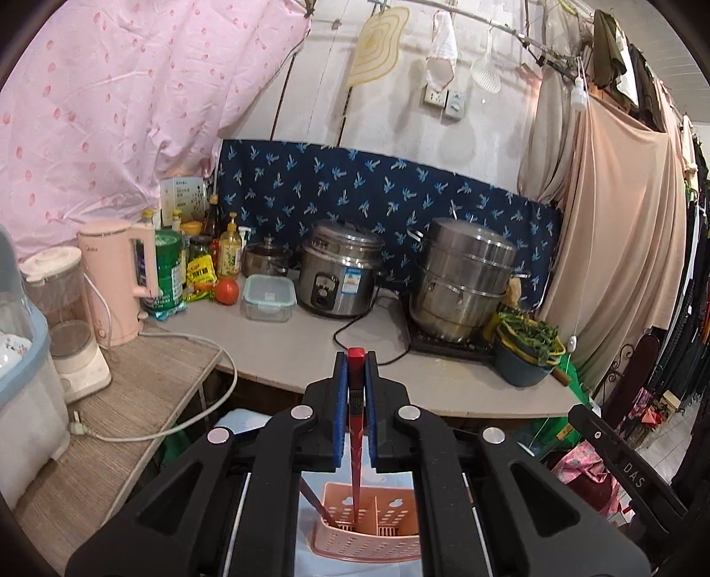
Is the grey counter at (311, 351) farther from the camera than the rice cooker at (340, 271), or is it the other way around? Answer in a sentence.
=> The more distant is the rice cooker.
If I'm looking through this camera, how far away is the lidded food box at (269, 298)? Answer in a sentence.
=> The depth is 0.710 m.
In this picture, how far from the camera is the steel steamer pot at (464, 278)? Answer in a sentence.
=> Its depth is about 0.676 m.
The spot at pixel (567, 203): more than 1.6 m from the lens or not?
=> no
Which of the spot at pixel (521, 354) and the spot at pixel (459, 341) is at the greater distance from the camera? Tell me briefly.
=> The spot at pixel (459, 341).
Depth comparison between the spot at pixel (222, 305) and the spot at pixel (253, 436): which is farther? Answer in a sentence.
=> The spot at pixel (222, 305) is the more distant one.
Give me the depth of the spot at pixel (136, 209). Tell me briefly.
=> 0.581 m or so.
How far into the scene is the spot at pixel (521, 397), counting from the camera? Answer in a sentence.
=> It's 0.618 m away.
